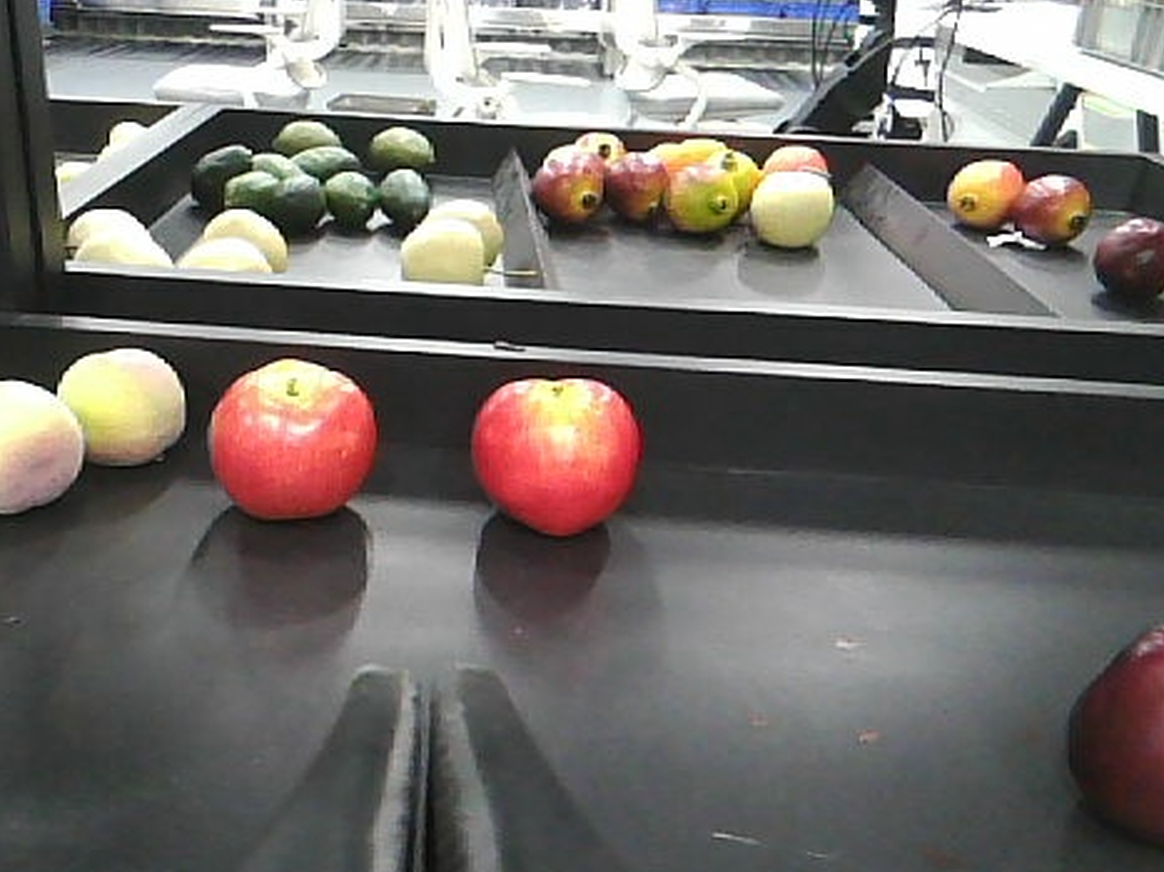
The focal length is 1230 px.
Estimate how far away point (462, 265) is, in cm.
103.7
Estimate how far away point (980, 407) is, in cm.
79.2
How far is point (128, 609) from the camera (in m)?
0.641
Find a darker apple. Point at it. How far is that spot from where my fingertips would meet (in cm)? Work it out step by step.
Where the fingertips would meet: at (422, 762), depth ≈ 12.0 cm
Darker apple: at (1145, 741), depth ≈ 48.1 cm
Ahead = object depth - fingertip depth = 48.1 - 12.0 = 36.1 cm
Right of the fingertips ≈ 28.0 cm
Down from the fingertips ≈ 8.1 cm
Distance = √(ahead² + right² + down²) = √(36.1² + 28.0² + 8.1²) = 46.4 cm
